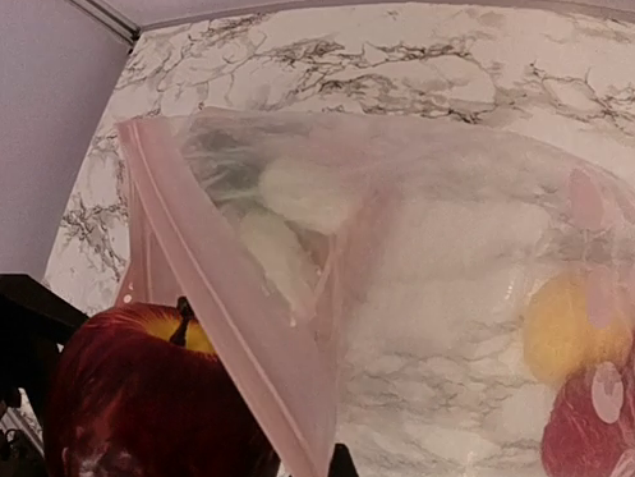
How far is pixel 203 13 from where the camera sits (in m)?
0.621

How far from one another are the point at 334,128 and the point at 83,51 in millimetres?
565

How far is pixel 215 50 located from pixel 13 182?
1.353 ft

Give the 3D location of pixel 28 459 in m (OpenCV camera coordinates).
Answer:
(-0.453, 0.347, 0.528)

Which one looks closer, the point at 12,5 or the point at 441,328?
the point at 441,328

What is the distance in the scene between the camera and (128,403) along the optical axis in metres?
0.084

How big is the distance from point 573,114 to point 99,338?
379 mm

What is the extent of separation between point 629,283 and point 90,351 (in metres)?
0.331

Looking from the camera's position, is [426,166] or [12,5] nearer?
[426,166]

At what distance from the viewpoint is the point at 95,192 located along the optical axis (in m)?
0.616

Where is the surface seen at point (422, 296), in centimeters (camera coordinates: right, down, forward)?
(8.5, 4.6, 35.0)

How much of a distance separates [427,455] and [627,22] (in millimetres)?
432

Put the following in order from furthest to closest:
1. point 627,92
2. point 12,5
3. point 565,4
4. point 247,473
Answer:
1. point 12,5
2. point 565,4
3. point 627,92
4. point 247,473

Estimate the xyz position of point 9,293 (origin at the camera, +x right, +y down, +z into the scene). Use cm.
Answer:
(-11.4, 2.0, 13.5)

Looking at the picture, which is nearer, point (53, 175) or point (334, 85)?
point (334, 85)

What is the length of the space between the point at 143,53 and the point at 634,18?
700 millimetres

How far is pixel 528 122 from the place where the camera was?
343 millimetres

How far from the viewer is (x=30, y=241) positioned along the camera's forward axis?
66.4 centimetres

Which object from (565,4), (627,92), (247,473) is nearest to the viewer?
(247,473)

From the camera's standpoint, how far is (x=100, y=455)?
0.078m

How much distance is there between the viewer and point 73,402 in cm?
8.5

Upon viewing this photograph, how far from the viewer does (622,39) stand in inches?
12.36

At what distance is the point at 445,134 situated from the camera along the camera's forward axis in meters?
0.374
